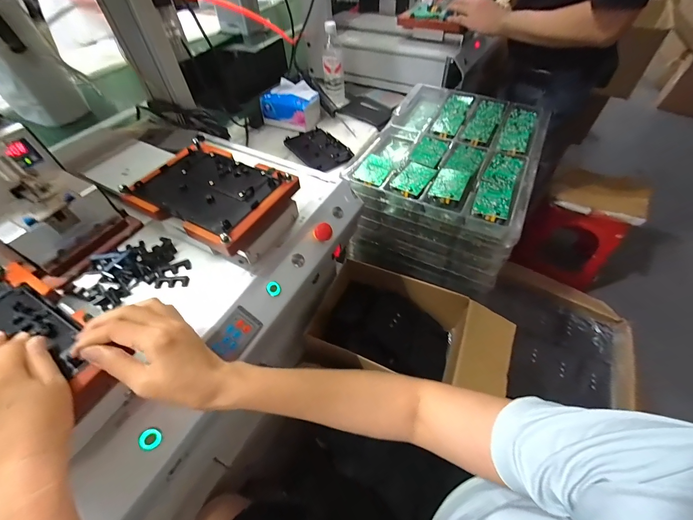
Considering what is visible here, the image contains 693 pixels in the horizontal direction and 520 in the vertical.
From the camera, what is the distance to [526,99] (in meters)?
0.804

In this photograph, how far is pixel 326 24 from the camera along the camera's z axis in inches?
31.73

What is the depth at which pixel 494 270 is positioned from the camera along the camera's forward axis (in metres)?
0.605

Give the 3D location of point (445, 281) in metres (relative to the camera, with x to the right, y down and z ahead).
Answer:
(0.228, 0.050, 0.691)

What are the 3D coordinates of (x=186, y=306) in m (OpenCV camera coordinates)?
(-0.211, 0.061, 0.394)

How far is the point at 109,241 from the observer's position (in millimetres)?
452

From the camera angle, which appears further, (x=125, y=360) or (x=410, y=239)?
(x=410, y=239)

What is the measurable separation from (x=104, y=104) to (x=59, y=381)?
122.1 centimetres

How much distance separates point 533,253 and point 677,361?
66.9 cm

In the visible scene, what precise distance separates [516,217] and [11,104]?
153.4 cm

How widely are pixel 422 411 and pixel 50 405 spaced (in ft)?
1.118

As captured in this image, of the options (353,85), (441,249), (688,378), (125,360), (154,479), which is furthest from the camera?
(688,378)

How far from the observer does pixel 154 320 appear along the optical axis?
291mm

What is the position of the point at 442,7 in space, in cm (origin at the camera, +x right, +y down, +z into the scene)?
(26.4, -69.1, 82.1)

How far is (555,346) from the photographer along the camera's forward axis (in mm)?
879

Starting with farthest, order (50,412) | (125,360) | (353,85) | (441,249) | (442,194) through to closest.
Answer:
(353,85)
(441,249)
(442,194)
(125,360)
(50,412)

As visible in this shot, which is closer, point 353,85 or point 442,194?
point 442,194

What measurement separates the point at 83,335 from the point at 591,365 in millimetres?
1101

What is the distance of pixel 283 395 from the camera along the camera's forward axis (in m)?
0.325

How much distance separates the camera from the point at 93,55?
1.416m

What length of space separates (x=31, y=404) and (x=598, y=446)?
0.416 meters

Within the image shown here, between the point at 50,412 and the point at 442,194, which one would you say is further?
the point at 442,194

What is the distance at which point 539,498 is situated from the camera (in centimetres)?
23.0
